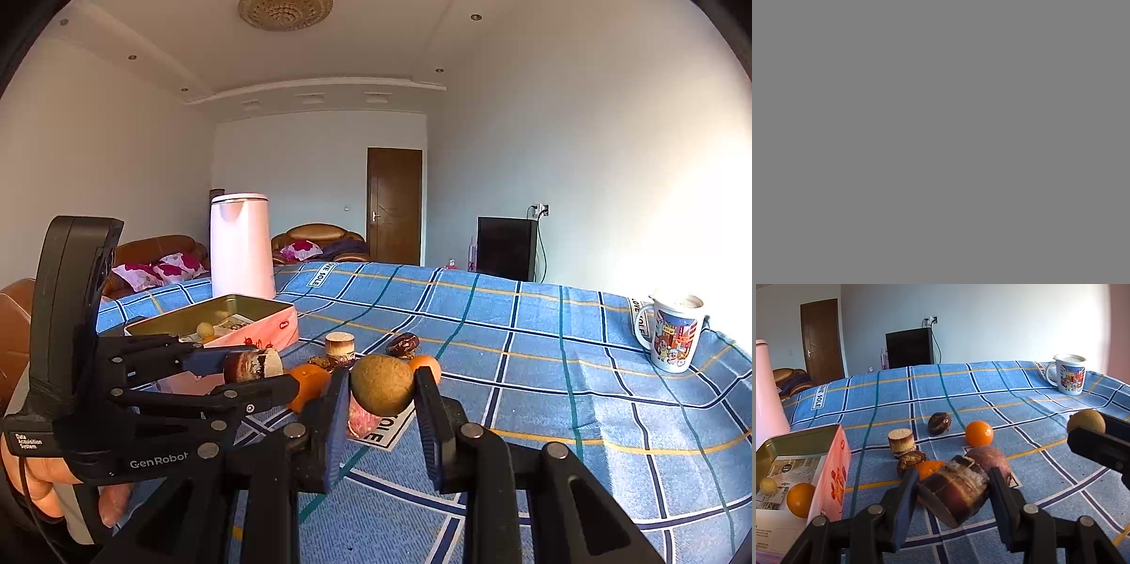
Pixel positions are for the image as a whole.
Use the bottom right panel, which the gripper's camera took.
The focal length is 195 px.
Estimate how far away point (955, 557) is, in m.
0.120
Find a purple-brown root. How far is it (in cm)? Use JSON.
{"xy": [989, 460], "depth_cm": 15.7}
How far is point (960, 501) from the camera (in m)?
0.090
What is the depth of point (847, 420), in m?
0.348
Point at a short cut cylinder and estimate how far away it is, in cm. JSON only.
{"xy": [901, 439], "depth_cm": 23.1}
